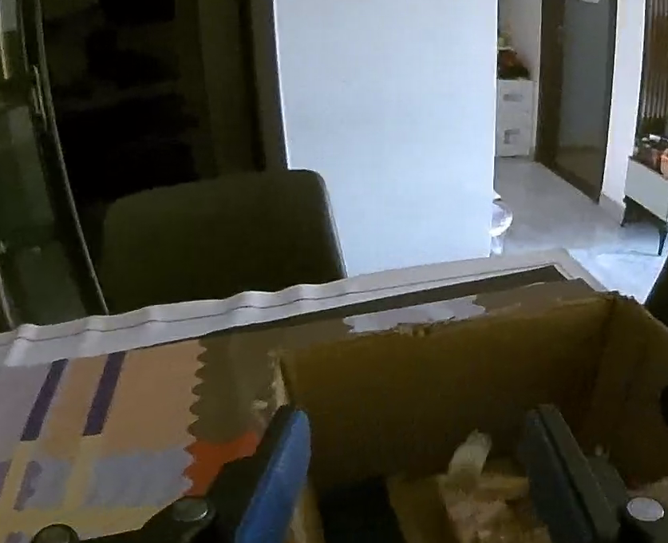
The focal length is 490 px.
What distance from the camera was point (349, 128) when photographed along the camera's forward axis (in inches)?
51.93

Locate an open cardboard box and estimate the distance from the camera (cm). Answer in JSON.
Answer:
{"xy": [463, 387], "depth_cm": 30.8}

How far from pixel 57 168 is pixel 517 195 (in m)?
2.47

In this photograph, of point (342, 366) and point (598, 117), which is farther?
point (598, 117)

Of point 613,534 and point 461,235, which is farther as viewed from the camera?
point 461,235

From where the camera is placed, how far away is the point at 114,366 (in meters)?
0.54

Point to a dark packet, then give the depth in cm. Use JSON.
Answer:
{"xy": [363, 523], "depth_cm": 31.6}

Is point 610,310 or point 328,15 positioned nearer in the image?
point 610,310

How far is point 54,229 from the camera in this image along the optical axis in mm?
1503

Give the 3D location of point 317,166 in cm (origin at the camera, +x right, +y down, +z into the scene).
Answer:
(-5.1, -29.3, 136.0)

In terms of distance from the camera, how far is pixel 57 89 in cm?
132.5

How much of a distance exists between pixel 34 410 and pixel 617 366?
58.5 cm

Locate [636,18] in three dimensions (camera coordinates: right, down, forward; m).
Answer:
(1.464, -1.320, 1.898)

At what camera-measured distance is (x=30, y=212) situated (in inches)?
57.74

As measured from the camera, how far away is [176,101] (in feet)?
4.79

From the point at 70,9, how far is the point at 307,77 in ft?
2.73

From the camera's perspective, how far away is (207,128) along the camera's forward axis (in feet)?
4.97

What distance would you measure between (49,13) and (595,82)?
303.1 centimetres

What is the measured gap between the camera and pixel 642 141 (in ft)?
6.91
